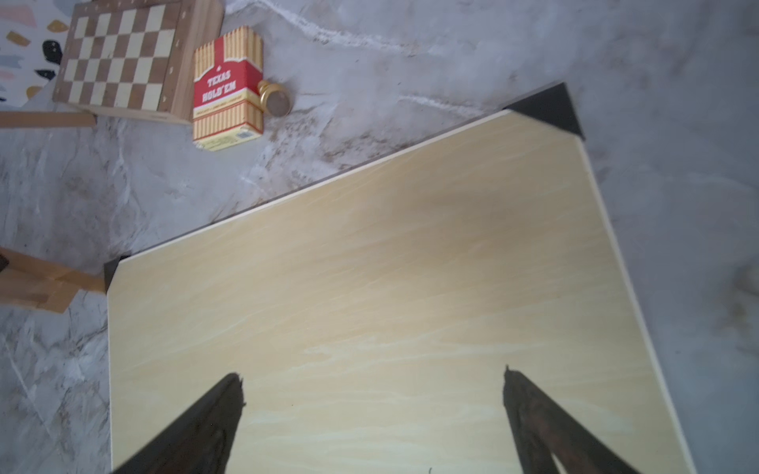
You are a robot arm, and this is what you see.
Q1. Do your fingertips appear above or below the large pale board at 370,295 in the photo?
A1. Below.

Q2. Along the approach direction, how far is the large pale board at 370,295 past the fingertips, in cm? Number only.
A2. 8.9

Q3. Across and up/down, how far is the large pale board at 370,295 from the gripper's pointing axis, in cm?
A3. left by 0.4 / down by 3.2

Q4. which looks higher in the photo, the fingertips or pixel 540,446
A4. The fingertips.

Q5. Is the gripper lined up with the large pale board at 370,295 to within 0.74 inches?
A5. No.

